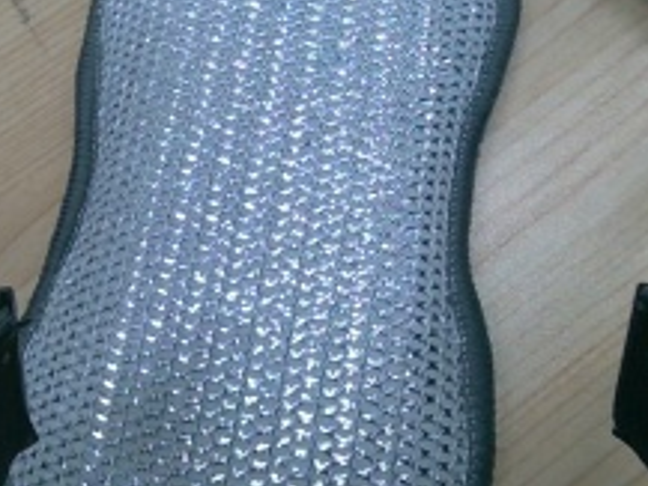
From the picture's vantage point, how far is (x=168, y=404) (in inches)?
4.67

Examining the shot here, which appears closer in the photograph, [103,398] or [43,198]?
[103,398]

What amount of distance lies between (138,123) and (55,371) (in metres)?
0.056

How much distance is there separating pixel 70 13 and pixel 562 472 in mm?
161

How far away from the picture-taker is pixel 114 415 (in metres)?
0.118

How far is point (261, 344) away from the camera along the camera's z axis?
0.122 m

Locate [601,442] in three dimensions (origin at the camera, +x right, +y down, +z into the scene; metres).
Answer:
(0.052, 0.038, 0.127)

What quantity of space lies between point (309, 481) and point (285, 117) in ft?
0.242

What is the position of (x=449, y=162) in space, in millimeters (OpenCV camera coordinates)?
(25, -17, 139)

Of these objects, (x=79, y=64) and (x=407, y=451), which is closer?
(x=407, y=451)

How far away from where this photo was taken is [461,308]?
0.128 m

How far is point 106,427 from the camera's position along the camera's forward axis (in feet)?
0.385

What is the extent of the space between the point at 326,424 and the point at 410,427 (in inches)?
0.59

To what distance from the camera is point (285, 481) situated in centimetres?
11.4

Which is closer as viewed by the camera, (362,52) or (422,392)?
(422,392)

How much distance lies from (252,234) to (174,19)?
0.056 m

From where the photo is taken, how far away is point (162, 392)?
11.9 centimetres

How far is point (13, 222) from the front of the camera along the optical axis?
5.92 inches

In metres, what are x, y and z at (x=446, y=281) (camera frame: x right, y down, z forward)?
(0.023, 0.008, 0.130)

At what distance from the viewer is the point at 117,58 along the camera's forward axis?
146 mm
